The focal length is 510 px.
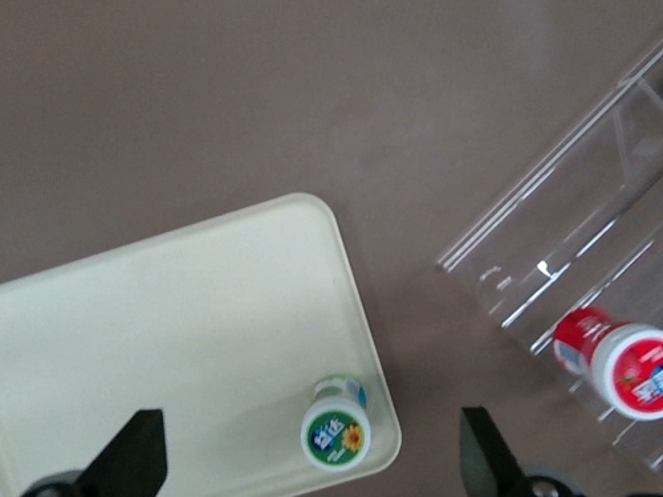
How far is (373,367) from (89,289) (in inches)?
10.86

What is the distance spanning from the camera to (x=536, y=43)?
0.45 meters

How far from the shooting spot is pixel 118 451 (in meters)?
0.12

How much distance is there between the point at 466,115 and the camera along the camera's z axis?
18.02 inches

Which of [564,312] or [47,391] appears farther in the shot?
[47,391]

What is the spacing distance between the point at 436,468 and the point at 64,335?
37.3 cm

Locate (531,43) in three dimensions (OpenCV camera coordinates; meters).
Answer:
(0.180, -0.186, 0.450)

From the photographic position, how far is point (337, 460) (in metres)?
0.40

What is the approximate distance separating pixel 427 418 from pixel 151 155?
0.35 m

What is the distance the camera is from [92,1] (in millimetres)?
473

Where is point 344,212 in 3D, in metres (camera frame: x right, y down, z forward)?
(0.012, -0.033, 0.470)

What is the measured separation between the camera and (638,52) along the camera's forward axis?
1.454 ft

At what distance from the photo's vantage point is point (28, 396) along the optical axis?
0.49m

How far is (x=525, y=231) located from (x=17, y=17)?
51.1cm

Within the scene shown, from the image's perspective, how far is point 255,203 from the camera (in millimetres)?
474

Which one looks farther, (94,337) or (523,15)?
(94,337)

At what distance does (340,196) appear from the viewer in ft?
1.54

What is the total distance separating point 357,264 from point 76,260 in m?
0.27

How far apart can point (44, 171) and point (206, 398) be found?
0.26 metres

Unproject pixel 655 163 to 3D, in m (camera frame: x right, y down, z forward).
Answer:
(0.293, -0.077, 0.448)

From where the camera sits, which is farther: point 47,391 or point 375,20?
point 47,391
